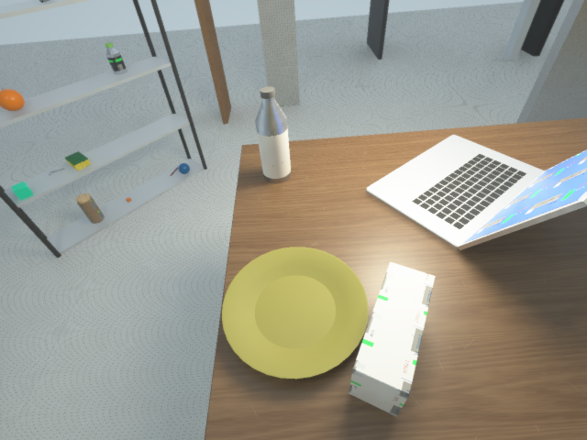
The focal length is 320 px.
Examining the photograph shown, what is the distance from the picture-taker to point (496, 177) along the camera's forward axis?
71.4 cm

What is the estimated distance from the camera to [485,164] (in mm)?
748

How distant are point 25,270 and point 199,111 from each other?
5.112 ft

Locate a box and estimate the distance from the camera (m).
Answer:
(393, 339), 0.390 m

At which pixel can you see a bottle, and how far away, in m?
(272, 138), 0.681 m

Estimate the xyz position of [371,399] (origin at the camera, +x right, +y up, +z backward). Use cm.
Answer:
(10.0, -22.8, -40.4)

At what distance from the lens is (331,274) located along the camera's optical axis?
21.82 inches

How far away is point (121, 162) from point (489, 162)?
2.00 meters

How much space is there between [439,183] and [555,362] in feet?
1.28

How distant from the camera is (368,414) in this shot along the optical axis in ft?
1.35

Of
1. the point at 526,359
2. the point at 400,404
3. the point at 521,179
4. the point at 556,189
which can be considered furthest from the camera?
the point at 521,179

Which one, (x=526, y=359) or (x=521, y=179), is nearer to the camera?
(x=526, y=359)

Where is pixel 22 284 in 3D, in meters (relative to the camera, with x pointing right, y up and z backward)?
(-1.160, -0.277, -1.360)

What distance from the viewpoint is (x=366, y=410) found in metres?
0.41

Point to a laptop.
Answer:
(480, 192)

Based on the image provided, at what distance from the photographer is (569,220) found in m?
0.63

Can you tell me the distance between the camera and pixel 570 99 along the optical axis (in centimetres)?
186.6

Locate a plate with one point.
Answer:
(294,313)

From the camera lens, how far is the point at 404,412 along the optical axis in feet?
1.35

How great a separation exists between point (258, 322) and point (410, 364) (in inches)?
9.33

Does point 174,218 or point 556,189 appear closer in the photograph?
point 556,189
